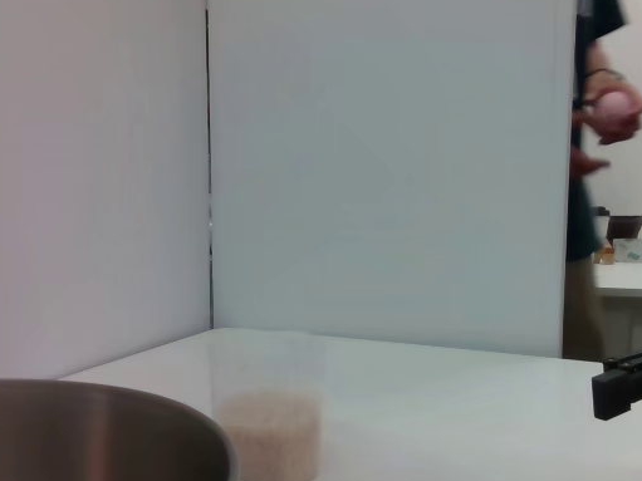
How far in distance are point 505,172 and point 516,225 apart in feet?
0.173

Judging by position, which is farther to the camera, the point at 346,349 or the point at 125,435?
the point at 346,349

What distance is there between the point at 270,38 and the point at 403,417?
470 millimetres

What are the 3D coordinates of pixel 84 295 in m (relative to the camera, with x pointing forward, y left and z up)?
(0.692, 0.211, -0.050)

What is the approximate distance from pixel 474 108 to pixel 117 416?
1.662ft

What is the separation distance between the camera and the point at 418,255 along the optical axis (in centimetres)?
78.9

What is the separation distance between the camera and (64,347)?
2.205 feet

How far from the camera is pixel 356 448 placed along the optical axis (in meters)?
0.485

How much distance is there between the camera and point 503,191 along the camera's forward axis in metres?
0.751

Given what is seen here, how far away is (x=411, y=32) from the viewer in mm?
777

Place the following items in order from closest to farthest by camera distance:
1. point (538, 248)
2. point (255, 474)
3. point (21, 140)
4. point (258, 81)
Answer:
point (255, 474) < point (21, 140) < point (538, 248) < point (258, 81)

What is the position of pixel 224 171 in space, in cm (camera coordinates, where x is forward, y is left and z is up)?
(87.6, 11.0, 7.9)

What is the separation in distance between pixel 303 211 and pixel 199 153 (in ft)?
0.434

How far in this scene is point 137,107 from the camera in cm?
75.0

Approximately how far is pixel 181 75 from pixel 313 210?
7.76 inches

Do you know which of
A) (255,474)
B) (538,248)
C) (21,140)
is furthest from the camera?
(538,248)

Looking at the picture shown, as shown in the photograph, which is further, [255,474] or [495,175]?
[495,175]

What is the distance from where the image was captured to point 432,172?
0.778m

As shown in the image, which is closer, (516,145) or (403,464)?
(403,464)

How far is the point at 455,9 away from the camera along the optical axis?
758mm

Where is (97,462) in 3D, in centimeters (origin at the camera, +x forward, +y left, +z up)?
(36.7, 10.7, -10.7)

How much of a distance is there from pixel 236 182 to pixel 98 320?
0.787 ft

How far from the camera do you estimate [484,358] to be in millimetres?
726
